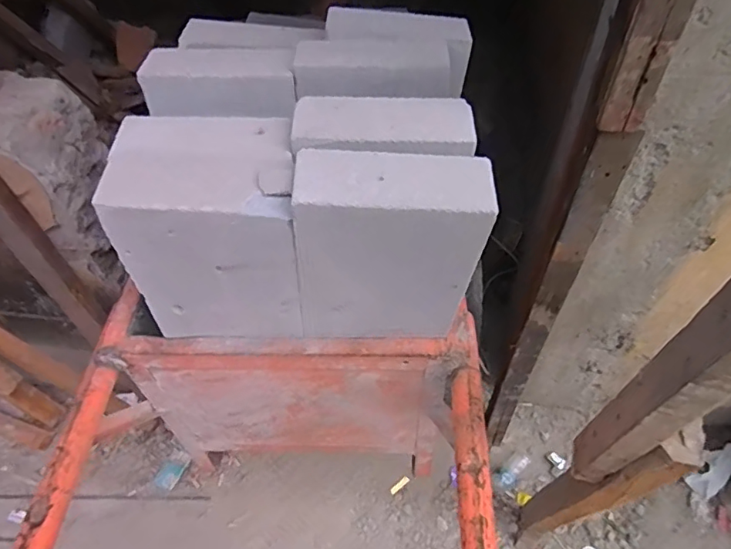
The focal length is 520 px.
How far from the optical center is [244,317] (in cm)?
67.7

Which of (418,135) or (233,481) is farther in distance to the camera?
(233,481)

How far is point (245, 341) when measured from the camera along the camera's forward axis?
708mm

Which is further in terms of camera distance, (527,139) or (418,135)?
(527,139)

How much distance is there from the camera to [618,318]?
3.310ft

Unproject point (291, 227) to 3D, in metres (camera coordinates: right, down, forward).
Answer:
(-0.074, -0.047, 0.517)

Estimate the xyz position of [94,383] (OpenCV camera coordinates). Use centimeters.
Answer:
(-35.6, 14.3, 67.9)

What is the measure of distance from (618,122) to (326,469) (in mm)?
1147

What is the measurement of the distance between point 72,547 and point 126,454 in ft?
0.80

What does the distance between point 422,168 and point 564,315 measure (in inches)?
26.22

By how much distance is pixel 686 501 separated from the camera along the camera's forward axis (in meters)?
1.23

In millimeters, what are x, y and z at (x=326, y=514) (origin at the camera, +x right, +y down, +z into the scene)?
(-99, 611, 1313)

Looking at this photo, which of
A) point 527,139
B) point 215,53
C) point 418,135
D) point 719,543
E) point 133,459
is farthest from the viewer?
point 527,139

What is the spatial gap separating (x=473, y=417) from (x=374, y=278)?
8.63 inches

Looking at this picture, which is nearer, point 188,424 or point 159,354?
point 159,354

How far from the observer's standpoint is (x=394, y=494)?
132.7cm

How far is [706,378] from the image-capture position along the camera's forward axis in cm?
37.7

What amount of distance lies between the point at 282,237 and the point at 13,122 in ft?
2.15

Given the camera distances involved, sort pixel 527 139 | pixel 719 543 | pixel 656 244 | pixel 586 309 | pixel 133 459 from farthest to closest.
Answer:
pixel 527 139 → pixel 133 459 → pixel 719 543 → pixel 586 309 → pixel 656 244

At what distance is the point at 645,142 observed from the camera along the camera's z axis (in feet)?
2.25

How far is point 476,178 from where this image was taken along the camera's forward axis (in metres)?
0.51

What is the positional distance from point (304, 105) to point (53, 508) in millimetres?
535

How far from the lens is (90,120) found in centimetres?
98.3
